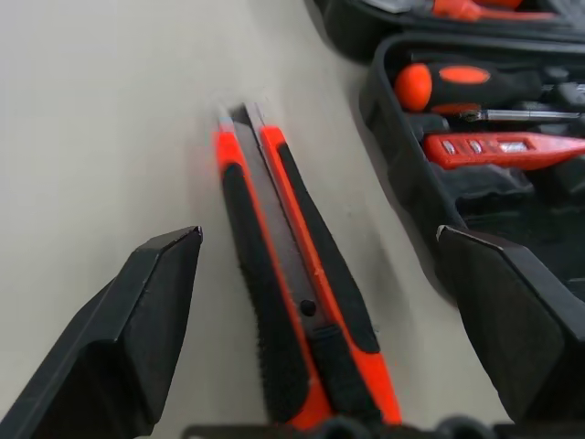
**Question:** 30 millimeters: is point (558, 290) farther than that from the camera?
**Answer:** Yes

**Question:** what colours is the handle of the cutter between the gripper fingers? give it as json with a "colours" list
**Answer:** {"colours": ["red-orange", "black"]}

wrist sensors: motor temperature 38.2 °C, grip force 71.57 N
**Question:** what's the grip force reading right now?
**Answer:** 71.57 N

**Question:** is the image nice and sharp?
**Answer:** no, it's a bit soft and blurry.

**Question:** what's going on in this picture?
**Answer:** a utility knife is lying on a pale surface between two dark gripper fingers, with an open case of tools off to the right.

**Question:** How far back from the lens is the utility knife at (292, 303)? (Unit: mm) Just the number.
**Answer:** 115

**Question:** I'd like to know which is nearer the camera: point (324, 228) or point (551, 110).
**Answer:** point (324, 228)

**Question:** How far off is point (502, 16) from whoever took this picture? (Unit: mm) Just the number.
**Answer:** 214

